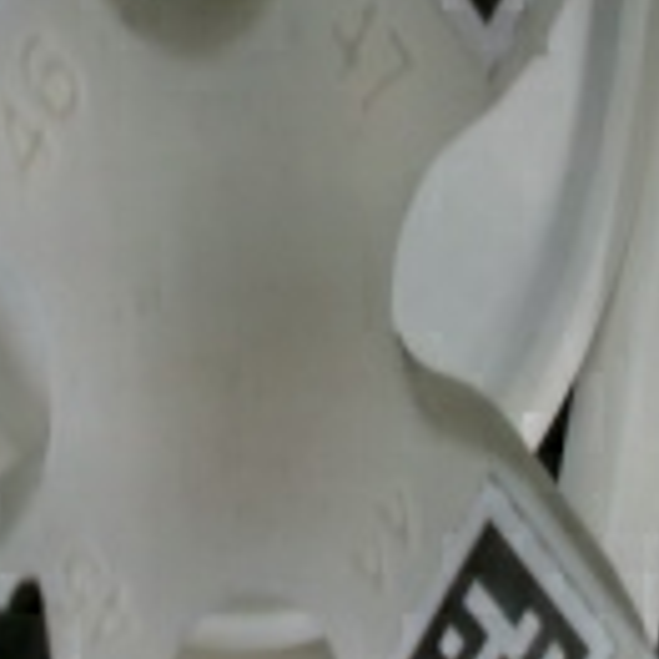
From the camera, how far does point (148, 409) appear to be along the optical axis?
0.093 m

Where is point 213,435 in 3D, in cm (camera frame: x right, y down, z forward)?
(-1.4, 0.7, 9.4)

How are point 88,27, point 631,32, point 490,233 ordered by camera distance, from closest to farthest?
1. point 88,27
2. point 631,32
3. point 490,233

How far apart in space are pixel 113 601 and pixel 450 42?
0.180 ft

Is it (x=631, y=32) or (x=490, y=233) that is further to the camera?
(x=490, y=233)

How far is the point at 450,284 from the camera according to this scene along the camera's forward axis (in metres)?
0.218

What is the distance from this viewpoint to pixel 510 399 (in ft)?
0.717

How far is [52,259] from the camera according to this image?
8.7 centimetres

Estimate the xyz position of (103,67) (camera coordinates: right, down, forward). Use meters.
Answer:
(-0.024, -0.015, 0.083)

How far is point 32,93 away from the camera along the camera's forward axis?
0.082 meters

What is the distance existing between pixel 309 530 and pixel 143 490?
0.020m

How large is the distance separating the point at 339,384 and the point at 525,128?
13.0 centimetres

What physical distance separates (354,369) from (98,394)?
30 millimetres

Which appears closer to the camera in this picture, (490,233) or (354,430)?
(354,430)

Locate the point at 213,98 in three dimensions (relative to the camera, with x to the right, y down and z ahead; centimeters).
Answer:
(-1.2, -1.4, 8.5)

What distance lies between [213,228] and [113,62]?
0.58 inches

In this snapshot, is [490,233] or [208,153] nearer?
[208,153]

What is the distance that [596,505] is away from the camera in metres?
0.219

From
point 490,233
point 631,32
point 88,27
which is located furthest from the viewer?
point 490,233

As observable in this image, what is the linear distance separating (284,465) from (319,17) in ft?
0.101

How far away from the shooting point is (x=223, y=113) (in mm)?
85

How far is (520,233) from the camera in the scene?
21.5 centimetres

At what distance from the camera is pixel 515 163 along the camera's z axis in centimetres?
21.1
